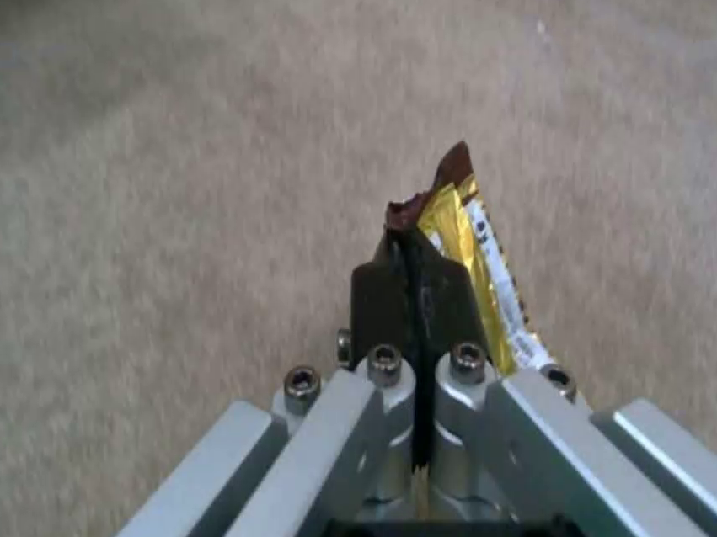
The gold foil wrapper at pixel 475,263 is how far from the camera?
Estimated at 13.0 centimetres.
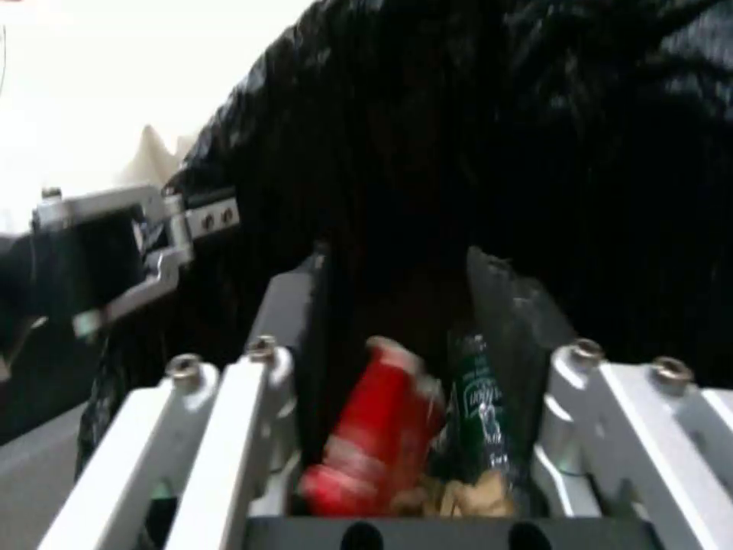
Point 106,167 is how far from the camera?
Estimated at 40.8 centimetres.
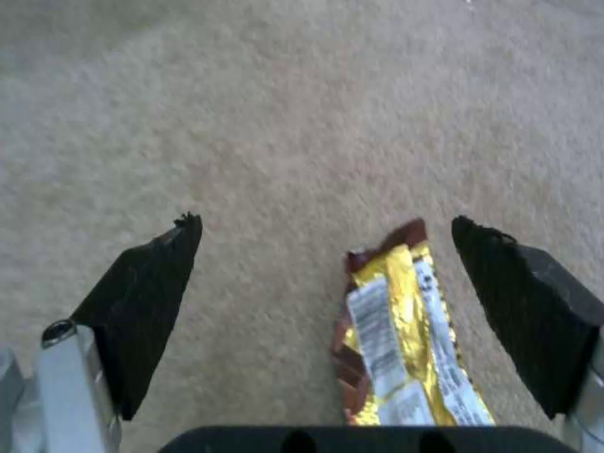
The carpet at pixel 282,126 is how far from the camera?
Estimated at 24.9 centimetres.
